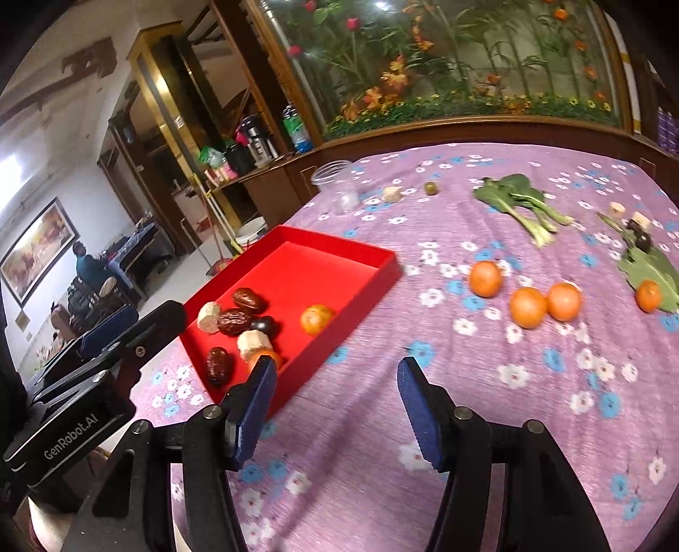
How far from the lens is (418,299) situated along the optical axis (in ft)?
0.833

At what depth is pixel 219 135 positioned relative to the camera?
1774 mm

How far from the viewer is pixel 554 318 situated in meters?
0.171

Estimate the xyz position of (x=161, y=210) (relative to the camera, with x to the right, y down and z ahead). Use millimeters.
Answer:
(-2441, -1155, 2919)

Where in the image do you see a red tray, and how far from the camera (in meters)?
(382, 258), 0.289 meters

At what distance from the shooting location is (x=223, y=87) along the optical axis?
157.5cm

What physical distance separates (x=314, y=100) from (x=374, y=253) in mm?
1445

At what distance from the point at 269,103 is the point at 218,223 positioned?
1.197 m

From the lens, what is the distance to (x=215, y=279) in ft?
1.221

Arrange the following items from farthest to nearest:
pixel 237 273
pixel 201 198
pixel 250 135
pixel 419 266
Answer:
pixel 201 198, pixel 250 135, pixel 237 273, pixel 419 266

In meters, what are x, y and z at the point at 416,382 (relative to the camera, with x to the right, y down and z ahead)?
(0.031, 0.034, 0.091)

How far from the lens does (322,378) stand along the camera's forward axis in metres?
0.229

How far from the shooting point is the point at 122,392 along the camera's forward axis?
0.068m

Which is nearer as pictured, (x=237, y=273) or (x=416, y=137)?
(x=237, y=273)

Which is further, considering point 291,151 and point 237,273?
point 291,151

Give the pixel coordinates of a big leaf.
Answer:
(649, 265)

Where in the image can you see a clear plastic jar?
(338, 182)

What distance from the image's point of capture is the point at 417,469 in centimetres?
14.1

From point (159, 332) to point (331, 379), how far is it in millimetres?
156

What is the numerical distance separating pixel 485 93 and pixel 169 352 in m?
1.501
